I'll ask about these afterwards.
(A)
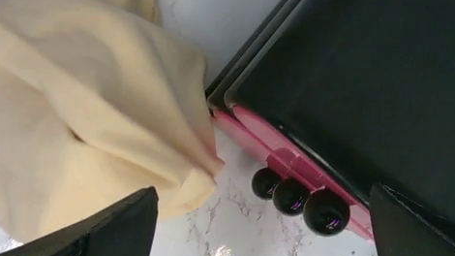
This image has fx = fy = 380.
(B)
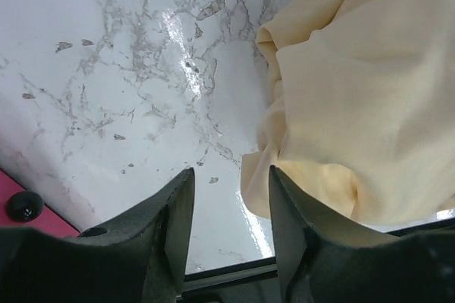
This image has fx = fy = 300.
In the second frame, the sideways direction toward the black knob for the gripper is left.
